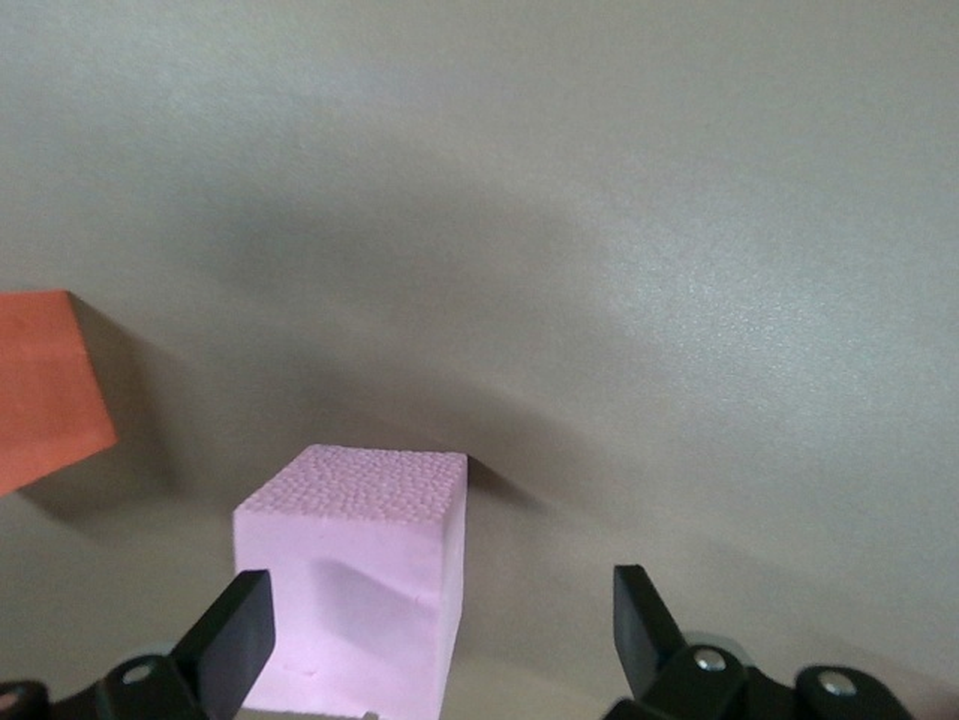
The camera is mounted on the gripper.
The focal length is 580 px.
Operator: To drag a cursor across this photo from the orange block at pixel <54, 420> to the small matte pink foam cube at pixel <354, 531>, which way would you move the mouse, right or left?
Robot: right
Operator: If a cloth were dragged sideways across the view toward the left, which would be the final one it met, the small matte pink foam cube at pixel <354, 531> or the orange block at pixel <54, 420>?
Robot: the orange block
